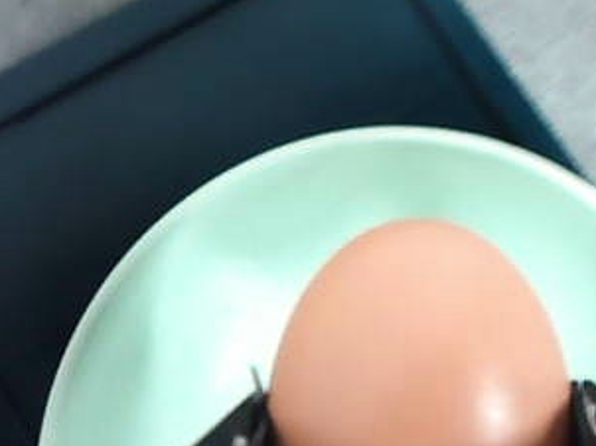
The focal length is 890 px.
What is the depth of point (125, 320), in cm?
18.3
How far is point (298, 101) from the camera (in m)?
0.24
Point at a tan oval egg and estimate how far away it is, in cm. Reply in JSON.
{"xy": [419, 397], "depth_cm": 10.9}
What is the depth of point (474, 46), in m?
0.25
